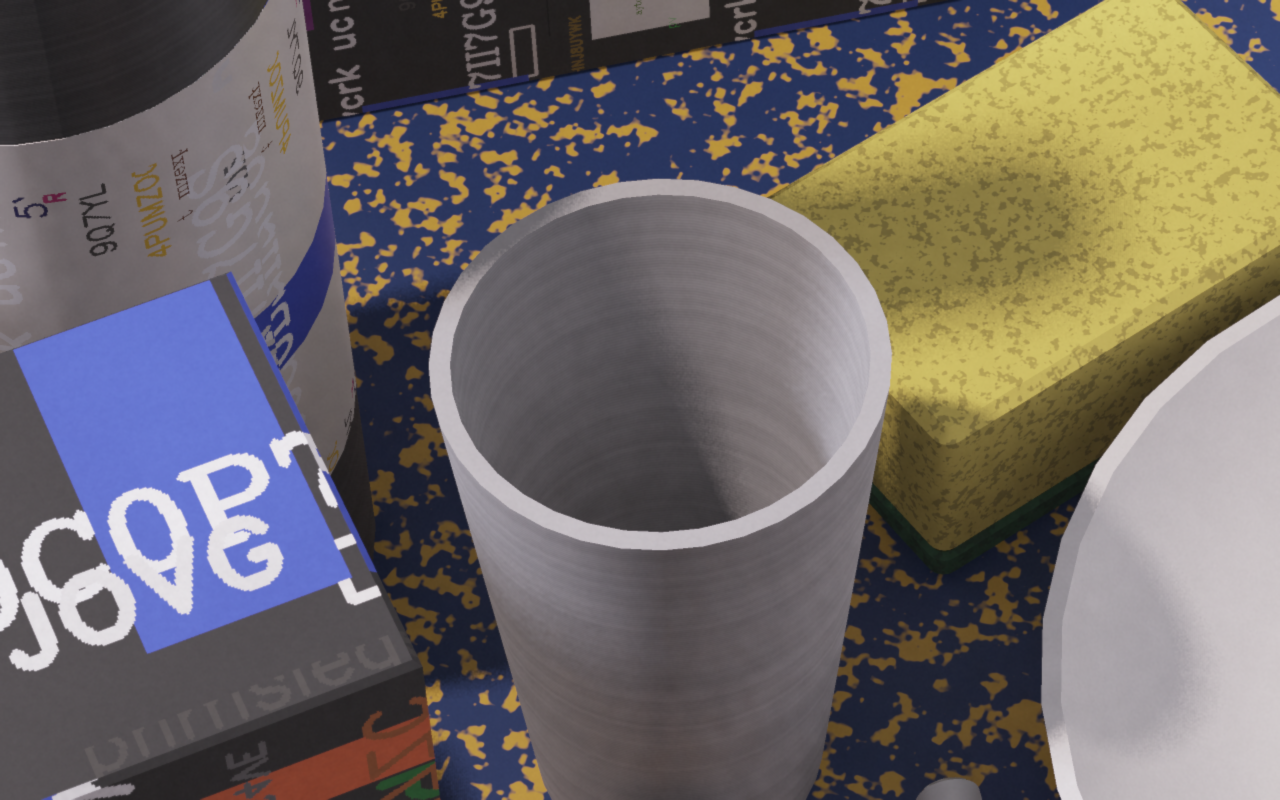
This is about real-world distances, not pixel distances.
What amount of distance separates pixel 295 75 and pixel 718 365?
0.280 ft

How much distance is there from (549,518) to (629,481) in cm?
8.0

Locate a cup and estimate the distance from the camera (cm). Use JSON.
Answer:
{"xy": [666, 425], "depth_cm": 71.0}

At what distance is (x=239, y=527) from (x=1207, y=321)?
0.280 m

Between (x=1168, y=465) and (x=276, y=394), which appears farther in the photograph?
(x=1168, y=465)

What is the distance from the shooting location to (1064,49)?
30.23 inches

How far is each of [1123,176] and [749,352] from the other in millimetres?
91

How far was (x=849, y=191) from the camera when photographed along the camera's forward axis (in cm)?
75.2

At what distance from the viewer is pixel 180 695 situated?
0.491 metres

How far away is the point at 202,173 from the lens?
640mm

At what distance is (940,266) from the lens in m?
0.742

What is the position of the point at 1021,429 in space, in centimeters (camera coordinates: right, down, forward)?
(6.1, 0.5, 73.3)

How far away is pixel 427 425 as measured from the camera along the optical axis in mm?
775

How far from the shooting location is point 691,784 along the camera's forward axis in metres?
0.699

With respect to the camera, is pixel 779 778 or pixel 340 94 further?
pixel 340 94

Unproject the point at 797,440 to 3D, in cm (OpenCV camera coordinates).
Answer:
(2.4, 0.6, 69.8)

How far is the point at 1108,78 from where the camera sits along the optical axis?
0.764 m

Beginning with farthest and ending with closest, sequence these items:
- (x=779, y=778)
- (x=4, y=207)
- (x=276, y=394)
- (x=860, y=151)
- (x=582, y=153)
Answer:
1. (x=582, y=153)
2. (x=860, y=151)
3. (x=779, y=778)
4. (x=4, y=207)
5. (x=276, y=394)
